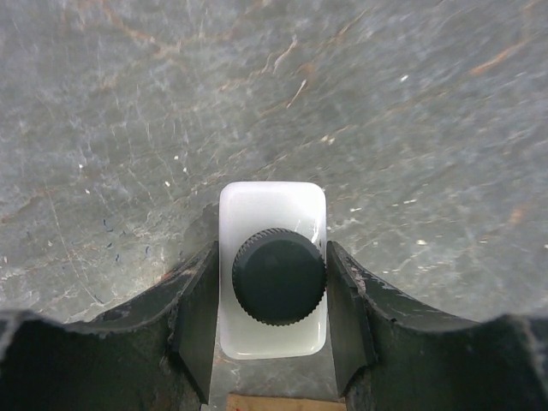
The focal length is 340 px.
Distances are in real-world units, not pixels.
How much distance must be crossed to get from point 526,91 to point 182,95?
379 mm

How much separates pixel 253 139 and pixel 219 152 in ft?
0.115

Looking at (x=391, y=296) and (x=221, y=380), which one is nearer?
(x=391, y=296)

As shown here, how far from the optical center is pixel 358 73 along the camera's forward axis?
34.7 cm

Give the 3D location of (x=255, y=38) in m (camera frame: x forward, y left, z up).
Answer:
(0.331, 0.024, 0.165)

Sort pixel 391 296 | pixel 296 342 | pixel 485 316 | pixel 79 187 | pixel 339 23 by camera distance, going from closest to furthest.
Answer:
pixel 391 296, pixel 296 342, pixel 79 187, pixel 339 23, pixel 485 316

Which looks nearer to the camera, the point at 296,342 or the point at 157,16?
the point at 296,342

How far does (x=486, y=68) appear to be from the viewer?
369 mm

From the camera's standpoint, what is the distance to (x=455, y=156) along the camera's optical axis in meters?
0.363

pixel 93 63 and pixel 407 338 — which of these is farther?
pixel 93 63

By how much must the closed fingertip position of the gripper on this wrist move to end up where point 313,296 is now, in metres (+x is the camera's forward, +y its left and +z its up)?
(-0.030, -0.015, -0.014)

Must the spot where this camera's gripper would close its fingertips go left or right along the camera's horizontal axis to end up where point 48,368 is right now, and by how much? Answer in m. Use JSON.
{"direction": "left", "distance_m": 0.025}

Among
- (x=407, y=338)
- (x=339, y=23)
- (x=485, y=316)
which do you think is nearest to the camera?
(x=407, y=338)

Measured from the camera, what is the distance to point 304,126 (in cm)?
33.8

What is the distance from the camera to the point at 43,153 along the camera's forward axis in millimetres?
303

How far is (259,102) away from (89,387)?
0.312 metres

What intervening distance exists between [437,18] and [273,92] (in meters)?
0.201

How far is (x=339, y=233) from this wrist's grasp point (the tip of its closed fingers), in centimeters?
20.5

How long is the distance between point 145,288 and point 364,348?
284 millimetres

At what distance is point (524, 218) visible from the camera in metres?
0.376

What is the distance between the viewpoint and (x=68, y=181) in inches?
12.05

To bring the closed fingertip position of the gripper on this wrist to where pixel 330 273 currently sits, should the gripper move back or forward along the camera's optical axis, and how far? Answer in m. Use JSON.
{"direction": "back", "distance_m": 0.026}

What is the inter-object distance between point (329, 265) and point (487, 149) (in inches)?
13.10

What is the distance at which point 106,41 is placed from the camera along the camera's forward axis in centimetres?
31.0

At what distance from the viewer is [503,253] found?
37.2 centimetres

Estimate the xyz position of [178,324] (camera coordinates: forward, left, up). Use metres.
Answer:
(0.077, 0.023, -0.027)

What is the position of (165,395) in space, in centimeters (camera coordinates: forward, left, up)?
(7.0, 2.4, -4.0)
